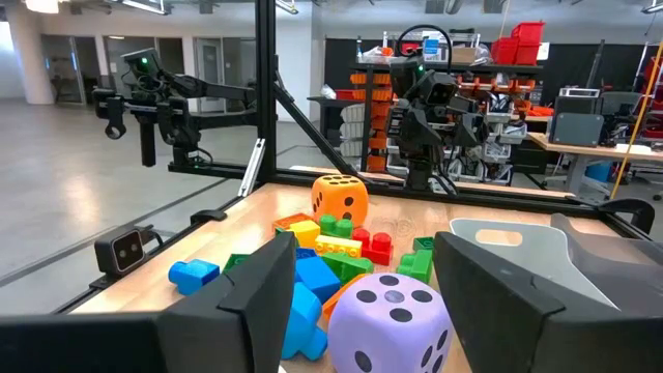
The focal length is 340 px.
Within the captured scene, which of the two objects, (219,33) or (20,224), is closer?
(20,224)

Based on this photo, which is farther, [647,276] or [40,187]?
[40,187]

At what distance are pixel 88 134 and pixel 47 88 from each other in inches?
51.41

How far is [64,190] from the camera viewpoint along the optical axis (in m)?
3.076

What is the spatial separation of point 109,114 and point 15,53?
6.284 m

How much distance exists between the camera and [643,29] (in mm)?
4073

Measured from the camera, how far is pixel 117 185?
3262mm

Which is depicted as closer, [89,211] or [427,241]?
[427,241]

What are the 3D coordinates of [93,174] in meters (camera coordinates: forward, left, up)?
(3.519, 2.558, 0.149)

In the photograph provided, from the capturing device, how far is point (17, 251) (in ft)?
6.781

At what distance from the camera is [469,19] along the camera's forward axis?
4421mm

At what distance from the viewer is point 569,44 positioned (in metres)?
4.328

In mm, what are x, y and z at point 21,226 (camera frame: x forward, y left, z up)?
(2382, 2258, -273)

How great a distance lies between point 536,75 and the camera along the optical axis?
2118 millimetres

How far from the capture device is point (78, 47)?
5.206 metres

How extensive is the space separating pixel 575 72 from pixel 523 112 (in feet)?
10.273

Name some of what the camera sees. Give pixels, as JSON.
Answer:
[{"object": "purple die", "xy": [392, 318]}]

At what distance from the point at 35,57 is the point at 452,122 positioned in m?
6.789
